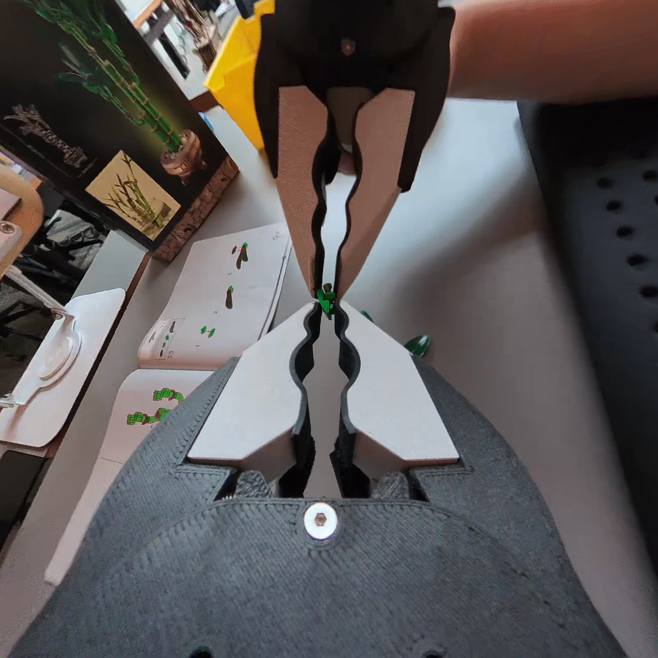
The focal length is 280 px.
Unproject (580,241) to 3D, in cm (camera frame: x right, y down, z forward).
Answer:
(16.4, -5.7, 18.0)

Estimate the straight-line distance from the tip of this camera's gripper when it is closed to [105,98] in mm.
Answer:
372

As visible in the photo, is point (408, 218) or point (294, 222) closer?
point (294, 222)

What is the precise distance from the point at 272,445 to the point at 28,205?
448mm

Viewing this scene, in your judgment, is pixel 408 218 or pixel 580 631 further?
pixel 408 218

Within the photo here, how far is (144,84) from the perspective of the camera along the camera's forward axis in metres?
0.324

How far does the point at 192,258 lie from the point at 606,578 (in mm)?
465

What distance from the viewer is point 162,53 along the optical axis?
2.892 metres

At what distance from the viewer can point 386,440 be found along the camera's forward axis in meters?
0.068

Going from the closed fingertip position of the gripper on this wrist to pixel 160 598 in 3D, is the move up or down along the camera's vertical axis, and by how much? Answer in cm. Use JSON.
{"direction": "down", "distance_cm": 5.5}

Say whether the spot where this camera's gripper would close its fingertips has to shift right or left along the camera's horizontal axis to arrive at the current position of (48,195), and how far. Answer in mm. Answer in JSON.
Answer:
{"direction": "left", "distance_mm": 1341}

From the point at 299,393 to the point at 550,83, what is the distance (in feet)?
0.935

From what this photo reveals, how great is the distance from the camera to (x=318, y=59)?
127 mm

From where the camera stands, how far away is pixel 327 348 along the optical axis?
24.2 cm

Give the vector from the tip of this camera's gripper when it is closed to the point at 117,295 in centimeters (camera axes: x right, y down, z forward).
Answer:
(-31.9, -3.6, 26.5)

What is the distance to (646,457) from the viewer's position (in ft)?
0.426

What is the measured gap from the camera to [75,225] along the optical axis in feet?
8.603

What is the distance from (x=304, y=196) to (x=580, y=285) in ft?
0.586

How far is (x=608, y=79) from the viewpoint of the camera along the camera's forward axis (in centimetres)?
19.3

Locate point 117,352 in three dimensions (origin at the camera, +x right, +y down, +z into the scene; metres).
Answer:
(-0.275, 0.031, 0.359)

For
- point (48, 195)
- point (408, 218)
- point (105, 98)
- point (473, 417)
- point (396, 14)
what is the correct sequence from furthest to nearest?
point (48, 195), point (105, 98), point (408, 218), point (396, 14), point (473, 417)

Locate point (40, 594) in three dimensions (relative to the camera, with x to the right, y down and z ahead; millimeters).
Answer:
(-254, 234, 243)

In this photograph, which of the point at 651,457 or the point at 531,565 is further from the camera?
the point at 651,457

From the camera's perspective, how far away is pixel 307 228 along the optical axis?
0.142 meters

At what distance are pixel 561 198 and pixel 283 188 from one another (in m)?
0.201

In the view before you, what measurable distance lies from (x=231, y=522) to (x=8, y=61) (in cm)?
43.3

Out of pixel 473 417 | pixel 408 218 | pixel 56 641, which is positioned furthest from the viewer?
pixel 408 218
